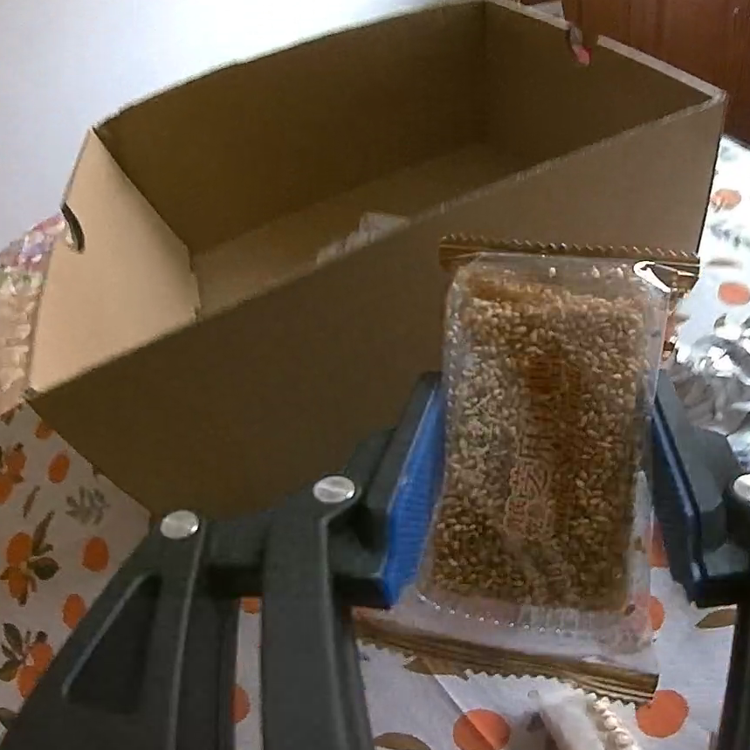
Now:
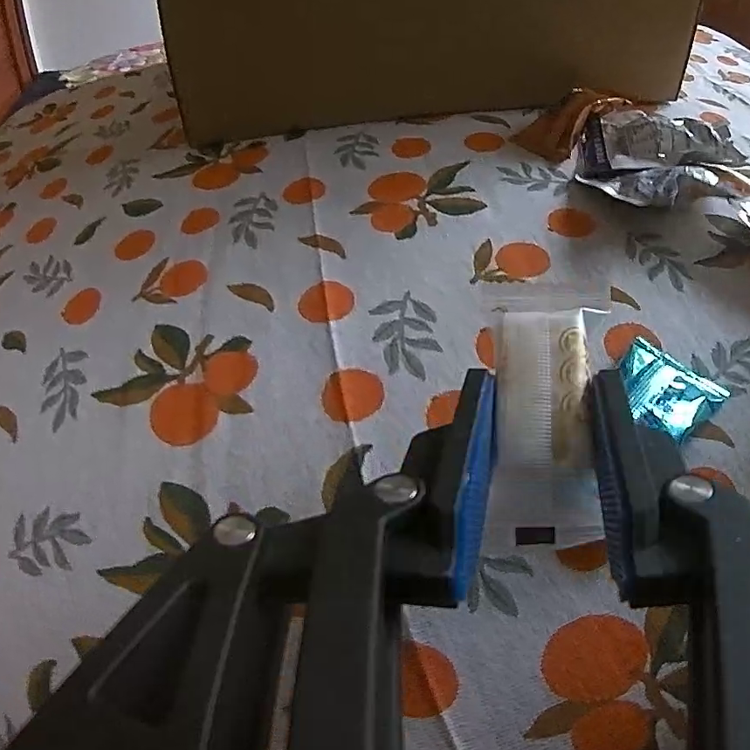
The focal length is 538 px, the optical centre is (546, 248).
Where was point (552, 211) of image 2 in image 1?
hidden
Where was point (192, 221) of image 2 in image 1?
hidden
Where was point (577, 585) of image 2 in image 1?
out of view
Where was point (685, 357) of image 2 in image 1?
out of view
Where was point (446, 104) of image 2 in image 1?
hidden
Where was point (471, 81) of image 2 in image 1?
hidden
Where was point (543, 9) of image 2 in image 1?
hidden
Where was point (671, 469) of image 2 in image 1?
on the gripper
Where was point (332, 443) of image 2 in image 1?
out of view
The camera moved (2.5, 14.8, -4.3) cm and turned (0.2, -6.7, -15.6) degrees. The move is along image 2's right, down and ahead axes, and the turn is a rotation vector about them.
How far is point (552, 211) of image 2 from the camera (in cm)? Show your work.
Match in image 1: hidden, so can't triangulate
Depth ≈ 23.8 cm
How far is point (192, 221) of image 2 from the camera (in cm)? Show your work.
Match in image 1: hidden, so can't triangulate
Depth ≈ 20.4 cm
